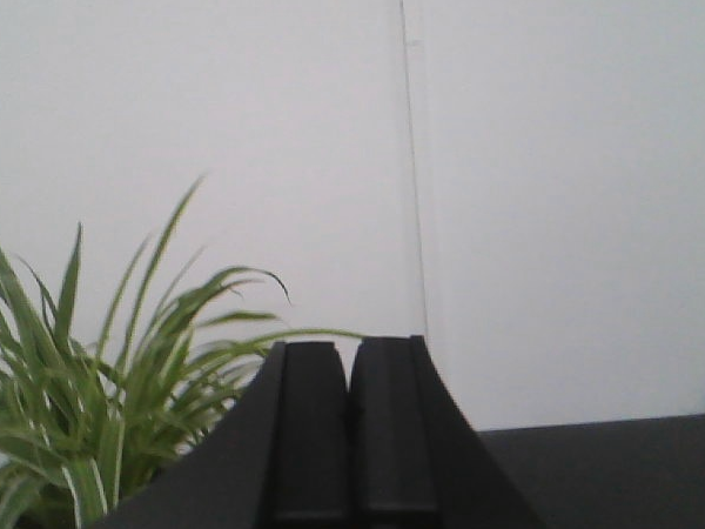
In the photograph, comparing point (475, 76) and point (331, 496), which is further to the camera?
point (475, 76)

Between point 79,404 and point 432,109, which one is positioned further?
point 432,109

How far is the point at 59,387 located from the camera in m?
0.483

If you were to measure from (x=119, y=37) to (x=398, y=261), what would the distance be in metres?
0.516

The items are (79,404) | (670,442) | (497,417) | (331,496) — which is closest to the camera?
(331,496)

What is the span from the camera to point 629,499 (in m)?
0.672

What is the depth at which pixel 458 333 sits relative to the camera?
87.5cm

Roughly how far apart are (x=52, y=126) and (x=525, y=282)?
0.725 meters

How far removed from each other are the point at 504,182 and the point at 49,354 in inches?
24.79

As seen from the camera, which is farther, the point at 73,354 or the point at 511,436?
the point at 511,436

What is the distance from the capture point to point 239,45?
822 millimetres

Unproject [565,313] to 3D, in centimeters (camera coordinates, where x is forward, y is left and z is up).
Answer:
(87.5, -31.7, -7.2)

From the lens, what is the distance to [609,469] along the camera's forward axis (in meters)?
0.745

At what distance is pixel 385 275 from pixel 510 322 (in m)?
0.198

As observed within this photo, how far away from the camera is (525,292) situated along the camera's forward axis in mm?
870

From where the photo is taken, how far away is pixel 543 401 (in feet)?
2.917

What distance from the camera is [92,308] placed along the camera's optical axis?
85.6 centimetres

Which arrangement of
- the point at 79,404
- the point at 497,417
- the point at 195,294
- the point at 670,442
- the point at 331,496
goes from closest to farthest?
the point at 331,496 → the point at 79,404 → the point at 195,294 → the point at 670,442 → the point at 497,417

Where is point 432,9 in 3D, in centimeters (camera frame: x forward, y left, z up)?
(82.6, -11.6, 36.7)

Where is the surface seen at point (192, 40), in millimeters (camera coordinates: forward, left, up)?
(820, 230, 321)

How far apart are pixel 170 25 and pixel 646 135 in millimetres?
707

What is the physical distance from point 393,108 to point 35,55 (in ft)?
1.692

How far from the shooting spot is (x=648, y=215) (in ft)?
2.830
